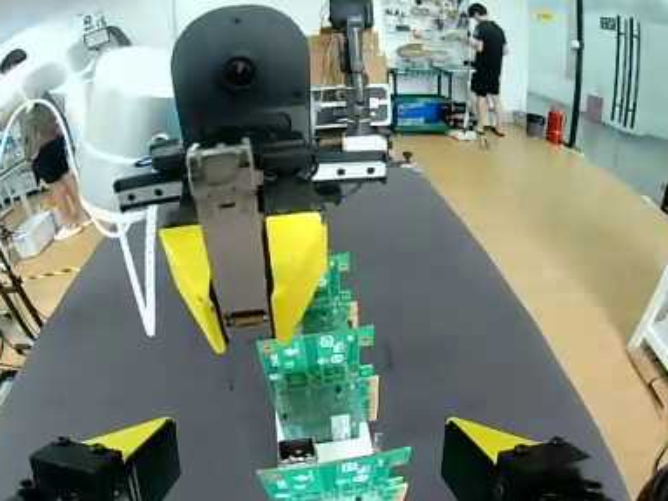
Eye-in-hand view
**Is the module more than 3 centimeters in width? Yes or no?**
No.

